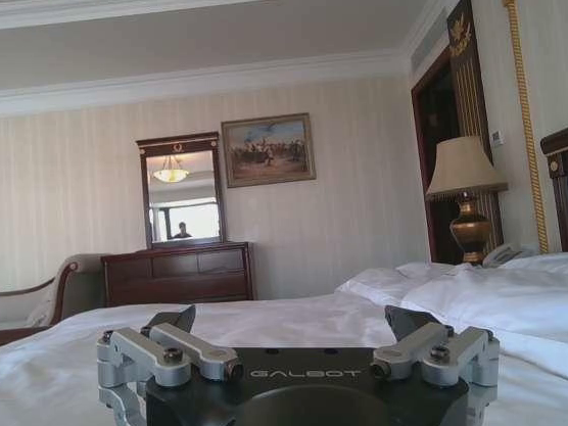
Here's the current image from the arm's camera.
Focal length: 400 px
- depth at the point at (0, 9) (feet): 8.6
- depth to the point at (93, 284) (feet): 10.2
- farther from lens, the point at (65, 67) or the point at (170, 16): point at (65, 67)
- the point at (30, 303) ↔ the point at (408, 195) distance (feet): 11.2
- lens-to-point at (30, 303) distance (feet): 11.0
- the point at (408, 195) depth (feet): 11.7
